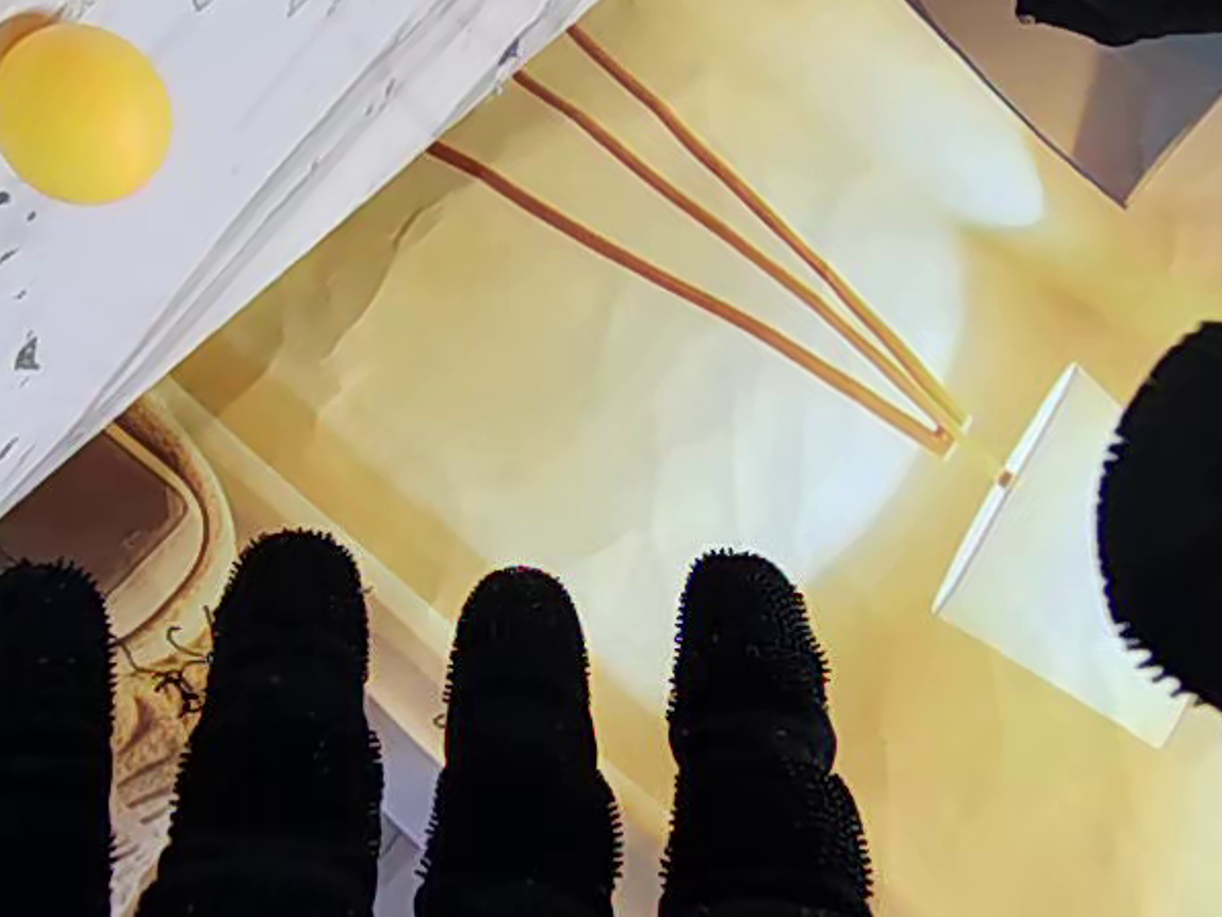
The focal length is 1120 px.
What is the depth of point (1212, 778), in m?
0.67
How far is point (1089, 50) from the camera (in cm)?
91.6
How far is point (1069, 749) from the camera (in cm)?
65.2
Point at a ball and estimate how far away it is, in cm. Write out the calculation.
Pixel: (78, 113)
Endpoints: (8, 166), (151, 62)
Apparent span = √((151 − 8)² + (166 − 62)²) = 177 px
Real span ≈ 4.0 cm
Distance = focal length × real span ÷ apparent span = 1120 × 4.0 ÷ 177 = 25.3 cm
